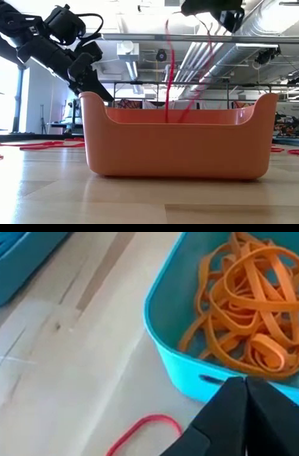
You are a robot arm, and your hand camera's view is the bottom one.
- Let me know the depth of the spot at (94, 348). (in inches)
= 9.7
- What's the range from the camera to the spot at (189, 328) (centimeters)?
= 22.6
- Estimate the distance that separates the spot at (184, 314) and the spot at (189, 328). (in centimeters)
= 0.9
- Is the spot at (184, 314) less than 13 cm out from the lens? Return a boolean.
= False
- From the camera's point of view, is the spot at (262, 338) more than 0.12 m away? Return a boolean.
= True
